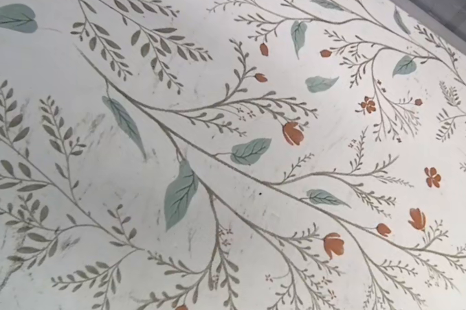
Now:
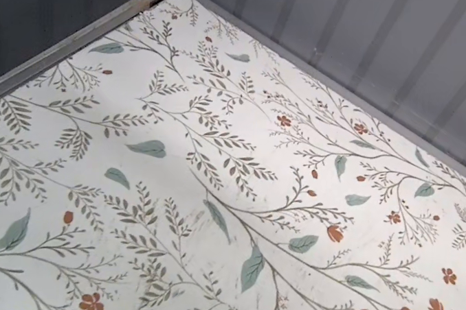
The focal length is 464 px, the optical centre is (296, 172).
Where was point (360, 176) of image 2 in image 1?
[325, 50]
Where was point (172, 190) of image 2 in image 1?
[52, 84]
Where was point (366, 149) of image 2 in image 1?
[332, 11]
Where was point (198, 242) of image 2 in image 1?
[97, 162]
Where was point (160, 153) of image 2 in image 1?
[28, 26]
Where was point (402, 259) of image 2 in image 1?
[377, 161]
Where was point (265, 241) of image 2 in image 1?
[198, 153]
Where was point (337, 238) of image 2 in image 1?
[296, 139]
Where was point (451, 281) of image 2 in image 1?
[434, 183]
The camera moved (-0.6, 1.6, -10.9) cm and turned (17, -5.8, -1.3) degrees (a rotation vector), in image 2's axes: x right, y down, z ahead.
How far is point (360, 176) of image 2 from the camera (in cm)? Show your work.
Match in image 1: (325, 50)
Lens distortion: small, but non-square pixels can throw off triangulation
Depth by eye ≈ 46.7 cm
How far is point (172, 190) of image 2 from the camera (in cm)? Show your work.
Match in image 1: (52, 84)
Lens distortion: small, but non-square pixels can throw off triangulation
Depth by eye ≈ 37.3 cm
